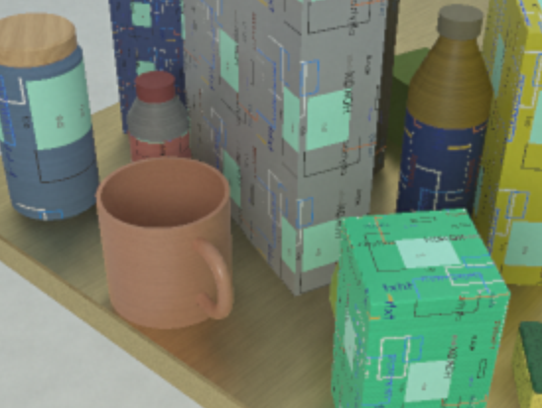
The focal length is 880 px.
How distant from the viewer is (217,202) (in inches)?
24.66

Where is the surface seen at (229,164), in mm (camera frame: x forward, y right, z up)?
(684, -32, 30)

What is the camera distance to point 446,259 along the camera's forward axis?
17.73 inches

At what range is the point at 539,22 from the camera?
54.6cm

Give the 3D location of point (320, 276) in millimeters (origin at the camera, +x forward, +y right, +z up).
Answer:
(634, 35, -52)

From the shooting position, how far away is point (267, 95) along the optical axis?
0.585 metres

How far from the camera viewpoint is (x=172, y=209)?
653 mm

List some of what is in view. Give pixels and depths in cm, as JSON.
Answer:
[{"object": "mug", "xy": [170, 259], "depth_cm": 57.1}, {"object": "box", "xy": [541, 109], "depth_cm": 56.3}, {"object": "bottle", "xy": [446, 119], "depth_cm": 61.1}]

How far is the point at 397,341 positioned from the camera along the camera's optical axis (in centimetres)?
43.8

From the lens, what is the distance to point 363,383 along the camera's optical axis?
1.485 feet

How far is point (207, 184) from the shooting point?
62.7cm
